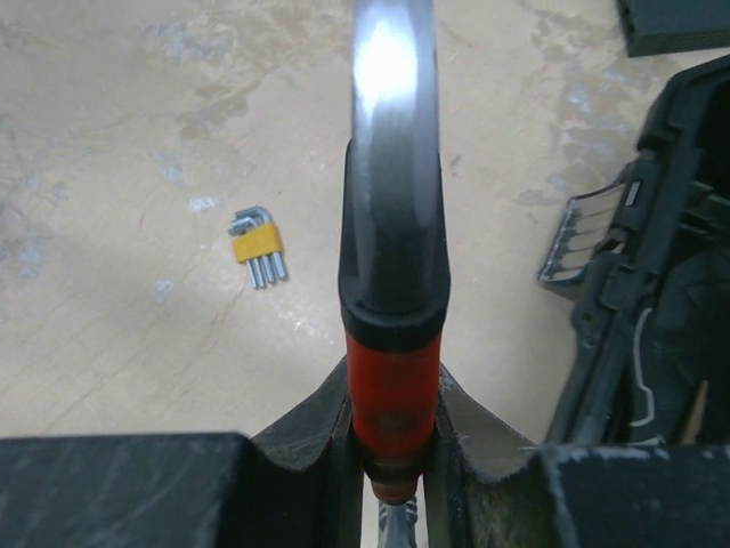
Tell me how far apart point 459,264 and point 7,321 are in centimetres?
33.3

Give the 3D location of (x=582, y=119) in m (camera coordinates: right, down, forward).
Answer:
(0.163, -0.118, 0.364)

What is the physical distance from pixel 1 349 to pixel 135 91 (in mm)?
222

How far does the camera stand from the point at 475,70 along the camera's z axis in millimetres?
383

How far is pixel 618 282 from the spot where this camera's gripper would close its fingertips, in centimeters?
14.0

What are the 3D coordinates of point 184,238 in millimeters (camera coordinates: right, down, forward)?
(-137, -27, 375)

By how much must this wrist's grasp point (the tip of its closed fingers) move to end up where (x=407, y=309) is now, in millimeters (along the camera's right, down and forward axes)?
(1, -22, -84)

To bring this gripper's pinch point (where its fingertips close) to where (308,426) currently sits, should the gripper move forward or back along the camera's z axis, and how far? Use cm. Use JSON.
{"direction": "back", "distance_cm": 6.1}

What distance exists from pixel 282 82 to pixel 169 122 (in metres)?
0.095

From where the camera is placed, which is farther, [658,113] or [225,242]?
[225,242]

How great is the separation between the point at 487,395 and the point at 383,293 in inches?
11.13

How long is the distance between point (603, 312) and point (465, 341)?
4.78 inches

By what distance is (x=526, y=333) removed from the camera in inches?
13.00

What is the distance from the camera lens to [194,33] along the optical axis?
16.53 inches

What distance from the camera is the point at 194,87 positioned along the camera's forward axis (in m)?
0.407

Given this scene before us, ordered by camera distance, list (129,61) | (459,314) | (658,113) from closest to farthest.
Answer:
1. (658,113)
2. (459,314)
3. (129,61)

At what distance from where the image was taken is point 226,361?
34.9 centimetres

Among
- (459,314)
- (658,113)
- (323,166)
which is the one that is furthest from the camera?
(323,166)

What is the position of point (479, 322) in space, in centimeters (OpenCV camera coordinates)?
(7.7, 3.3, 33.6)

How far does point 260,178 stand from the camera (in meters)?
0.380

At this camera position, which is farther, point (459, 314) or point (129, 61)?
point (129, 61)

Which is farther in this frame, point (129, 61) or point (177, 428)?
point (129, 61)

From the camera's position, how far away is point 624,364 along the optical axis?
22.2 centimetres

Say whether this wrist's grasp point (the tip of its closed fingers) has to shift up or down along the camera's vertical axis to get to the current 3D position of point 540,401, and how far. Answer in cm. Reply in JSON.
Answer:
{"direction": "down", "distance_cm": 5.7}

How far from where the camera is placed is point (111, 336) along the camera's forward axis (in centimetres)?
36.3

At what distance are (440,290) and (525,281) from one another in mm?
291

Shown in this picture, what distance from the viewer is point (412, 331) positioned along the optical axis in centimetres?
6.5
